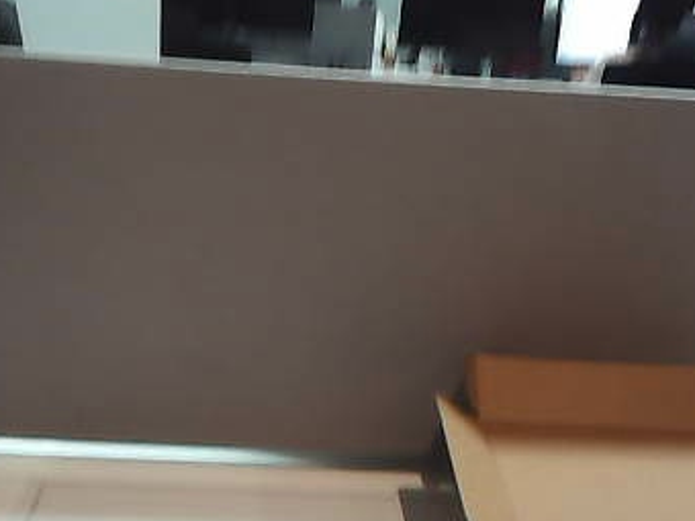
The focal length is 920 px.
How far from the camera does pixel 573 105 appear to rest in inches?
28.40

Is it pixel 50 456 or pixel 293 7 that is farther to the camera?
pixel 293 7

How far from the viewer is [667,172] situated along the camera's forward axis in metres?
0.745

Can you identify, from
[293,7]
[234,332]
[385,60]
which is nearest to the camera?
[234,332]

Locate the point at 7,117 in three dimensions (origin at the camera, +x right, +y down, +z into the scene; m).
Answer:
(-0.255, -0.107, 0.688)

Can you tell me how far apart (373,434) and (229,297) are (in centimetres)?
17.6

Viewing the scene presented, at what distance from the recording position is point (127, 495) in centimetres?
73.9

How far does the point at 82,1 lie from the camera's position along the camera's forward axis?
2.388 meters

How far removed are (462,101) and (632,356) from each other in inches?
10.40

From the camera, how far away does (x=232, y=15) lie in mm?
3661

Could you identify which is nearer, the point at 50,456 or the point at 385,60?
the point at 50,456

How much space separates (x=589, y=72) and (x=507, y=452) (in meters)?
3.352

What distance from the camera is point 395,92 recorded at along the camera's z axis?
27.87 inches

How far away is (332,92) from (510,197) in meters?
0.163

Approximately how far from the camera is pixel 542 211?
0.747 metres

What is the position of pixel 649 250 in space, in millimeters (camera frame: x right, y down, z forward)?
(240, -7, 764)

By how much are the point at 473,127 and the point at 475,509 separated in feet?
0.951

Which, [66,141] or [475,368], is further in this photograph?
[475,368]

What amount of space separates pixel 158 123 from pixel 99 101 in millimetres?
46

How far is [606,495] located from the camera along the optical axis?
67.6cm

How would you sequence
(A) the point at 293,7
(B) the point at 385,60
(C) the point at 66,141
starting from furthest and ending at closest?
(B) the point at 385,60, (A) the point at 293,7, (C) the point at 66,141

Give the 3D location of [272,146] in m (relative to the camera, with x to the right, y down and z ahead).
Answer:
(-0.057, -0.087, 0.712)

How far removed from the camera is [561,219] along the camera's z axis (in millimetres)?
750
